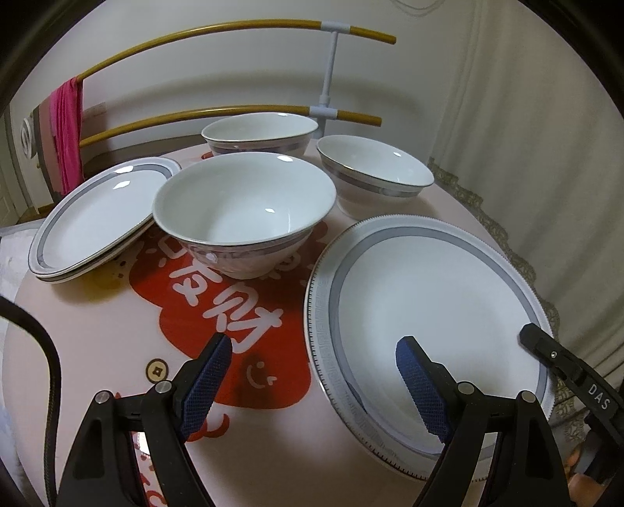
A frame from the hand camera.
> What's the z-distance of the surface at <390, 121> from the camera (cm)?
That's 121.9 centimeters.
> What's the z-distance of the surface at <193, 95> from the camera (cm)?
That's 101.7 centimeters.
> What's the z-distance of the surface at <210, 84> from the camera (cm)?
That's 98.5 centimeters.
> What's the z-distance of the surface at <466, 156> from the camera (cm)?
That's 92.6 centimeters.
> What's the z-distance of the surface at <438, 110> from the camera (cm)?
That's 111.0 centimeters.
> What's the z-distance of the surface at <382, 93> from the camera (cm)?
That's 108.6 centimeters.
